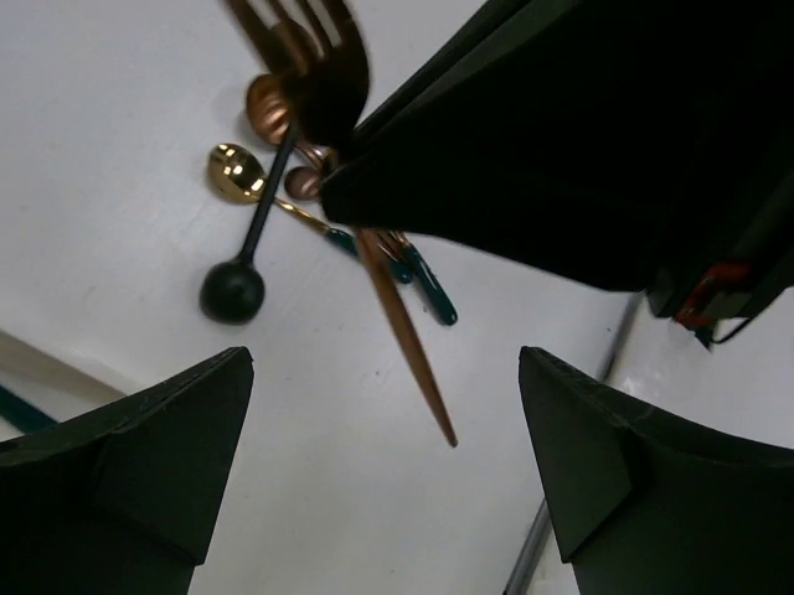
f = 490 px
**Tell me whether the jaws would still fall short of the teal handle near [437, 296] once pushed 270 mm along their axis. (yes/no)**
no

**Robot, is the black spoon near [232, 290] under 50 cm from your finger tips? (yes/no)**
yes

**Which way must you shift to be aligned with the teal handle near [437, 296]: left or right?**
right

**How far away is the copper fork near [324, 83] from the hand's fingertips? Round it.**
about 3 in

